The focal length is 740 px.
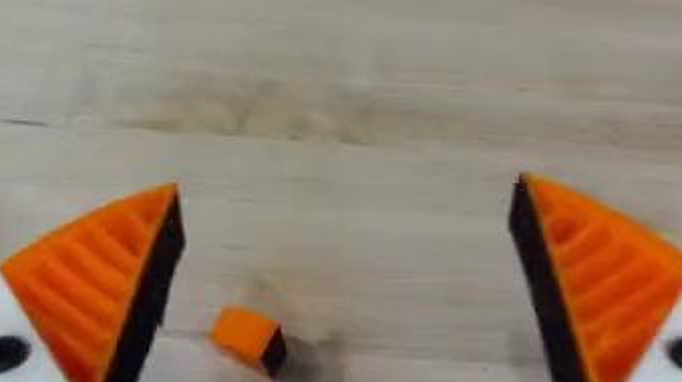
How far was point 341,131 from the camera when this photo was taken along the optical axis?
497 millimetres

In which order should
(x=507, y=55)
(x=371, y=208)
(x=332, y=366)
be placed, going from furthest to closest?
(x=507, y=55) > (x=371, y=208) > (x=332, y=366)

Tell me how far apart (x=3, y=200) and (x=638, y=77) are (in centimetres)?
43.8

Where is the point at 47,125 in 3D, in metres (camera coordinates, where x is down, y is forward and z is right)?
(-0.045, 0.496, -0.200)

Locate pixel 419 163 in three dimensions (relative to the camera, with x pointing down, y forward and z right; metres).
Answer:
(-0.018, 0.488, 0.052)

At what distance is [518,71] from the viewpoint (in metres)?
0.515

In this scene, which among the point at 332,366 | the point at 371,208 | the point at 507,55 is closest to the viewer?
the point at 332,366

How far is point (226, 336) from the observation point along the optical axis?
0.375 metres

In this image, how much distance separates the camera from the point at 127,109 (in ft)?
1.645

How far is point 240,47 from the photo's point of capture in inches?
20.48

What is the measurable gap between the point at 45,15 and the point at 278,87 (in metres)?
0.183

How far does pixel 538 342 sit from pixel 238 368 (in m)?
0.179

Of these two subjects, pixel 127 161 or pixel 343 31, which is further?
pixel 343 31

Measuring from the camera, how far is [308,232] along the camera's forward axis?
1.543 ft

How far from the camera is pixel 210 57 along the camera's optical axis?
51.7 centimetres

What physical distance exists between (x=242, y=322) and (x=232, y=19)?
249mm

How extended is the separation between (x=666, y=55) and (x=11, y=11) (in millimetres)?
474

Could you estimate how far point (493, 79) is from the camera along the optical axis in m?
0.513

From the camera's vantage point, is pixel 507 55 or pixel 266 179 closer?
pixel 266 179

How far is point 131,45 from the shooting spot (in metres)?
0.520

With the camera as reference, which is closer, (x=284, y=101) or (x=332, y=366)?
(x=332, y=366)

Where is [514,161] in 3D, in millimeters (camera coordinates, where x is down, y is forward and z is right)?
(-20, 490, 114)

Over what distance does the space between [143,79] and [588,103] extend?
0.308m
